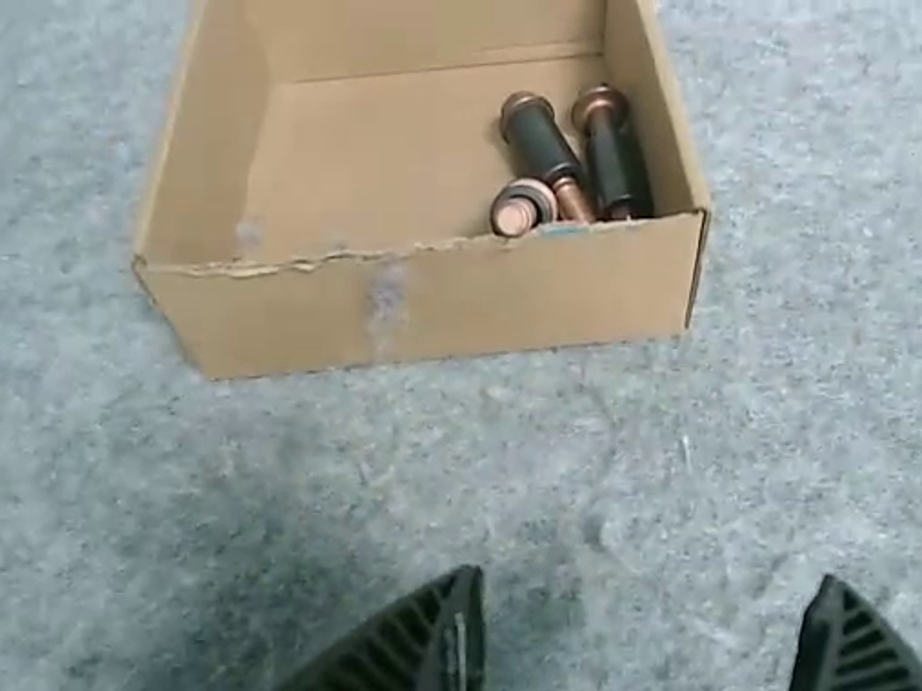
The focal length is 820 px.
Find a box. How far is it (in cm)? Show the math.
Pixel: (415, 302)
Endpoints: (148, 190), (708, 190)
Apparent size = 708 - 148 = 560 px
True size ~ 15.0 cm
Distance from the camera = focal length * true size / apparent size = 820 * 15.0 / 560 = 22.0 cm
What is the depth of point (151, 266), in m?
0.210
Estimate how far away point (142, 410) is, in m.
0.245
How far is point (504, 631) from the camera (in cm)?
20.3
